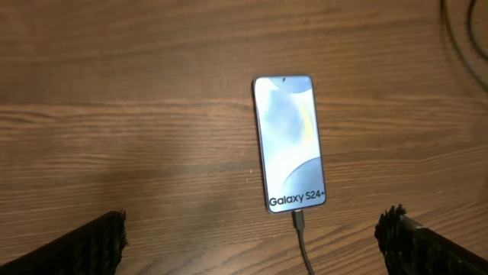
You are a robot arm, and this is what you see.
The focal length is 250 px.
Does the phone at pixel 284,92 lie on the left-hand or right-hand side of the gripper?
My answer: right.
Along the gripper's pointing direction, how far is the fingertip plane from the phone at pixel 284,92? Give it in cm.
21.7 centimetres along the approach axis.
